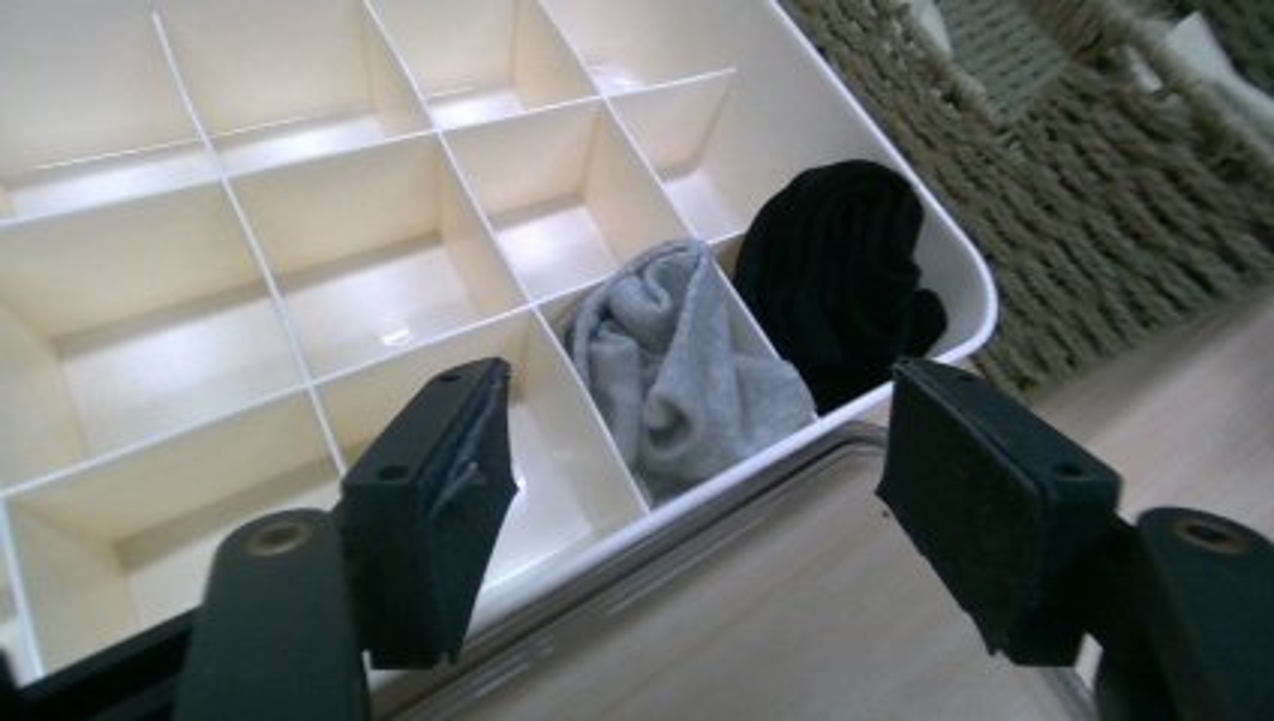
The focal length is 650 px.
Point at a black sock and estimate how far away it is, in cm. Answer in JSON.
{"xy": [833, 271], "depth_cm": 18.7}
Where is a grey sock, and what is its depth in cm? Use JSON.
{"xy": [683, 368], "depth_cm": 15.4}
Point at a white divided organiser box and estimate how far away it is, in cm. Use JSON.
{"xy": [181, 283], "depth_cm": 18.9}
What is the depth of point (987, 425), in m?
0.078
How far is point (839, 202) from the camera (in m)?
0.191
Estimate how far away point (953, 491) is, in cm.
8.2
